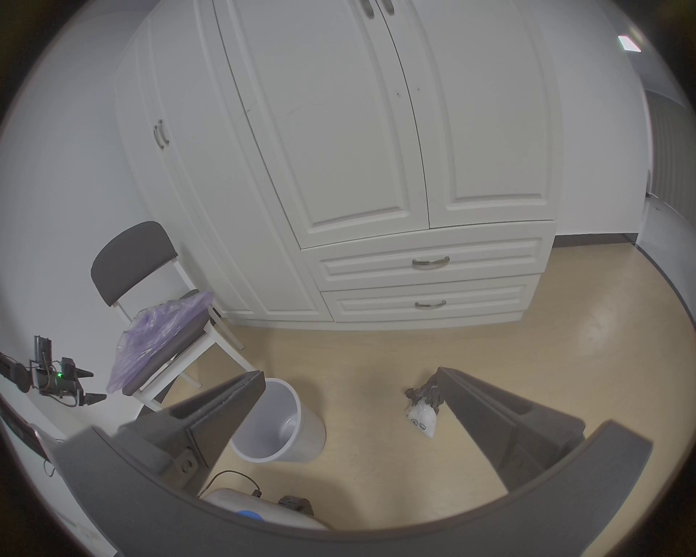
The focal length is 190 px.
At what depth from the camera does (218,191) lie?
519 millimetres

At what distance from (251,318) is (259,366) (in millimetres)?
283

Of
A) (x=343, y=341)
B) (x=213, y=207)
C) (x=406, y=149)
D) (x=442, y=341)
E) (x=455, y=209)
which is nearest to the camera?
(x=406, y=149)

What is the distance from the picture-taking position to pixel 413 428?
45.6 centimetres

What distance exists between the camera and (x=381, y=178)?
422 mm

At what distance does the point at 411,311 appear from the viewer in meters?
0.678

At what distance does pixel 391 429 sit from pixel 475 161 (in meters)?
0.762

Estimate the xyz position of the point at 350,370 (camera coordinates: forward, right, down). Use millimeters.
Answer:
(686, 11, 356)

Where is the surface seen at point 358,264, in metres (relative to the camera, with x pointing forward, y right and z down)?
(0.588, 0.034, -0.047)

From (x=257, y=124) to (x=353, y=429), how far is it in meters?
0.929

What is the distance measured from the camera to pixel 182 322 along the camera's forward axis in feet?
1.375

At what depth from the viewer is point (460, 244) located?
18.47 inches

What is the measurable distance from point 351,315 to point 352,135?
0.617m

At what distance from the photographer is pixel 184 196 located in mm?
549

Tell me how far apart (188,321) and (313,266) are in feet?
1.418

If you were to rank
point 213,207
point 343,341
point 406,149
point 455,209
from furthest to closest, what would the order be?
point 343,341
point 213,207
point 455,209
point 406,149

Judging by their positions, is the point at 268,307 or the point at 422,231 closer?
the point at 422,231

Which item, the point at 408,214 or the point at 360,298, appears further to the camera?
the point at 360,298

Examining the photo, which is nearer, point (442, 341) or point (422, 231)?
point (422, 231)

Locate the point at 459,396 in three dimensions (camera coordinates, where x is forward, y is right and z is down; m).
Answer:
(0.066, 0.049, 0.052)

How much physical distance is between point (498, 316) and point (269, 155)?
37.38 inches

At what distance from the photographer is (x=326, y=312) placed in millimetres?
780

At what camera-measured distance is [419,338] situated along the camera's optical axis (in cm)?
71.0
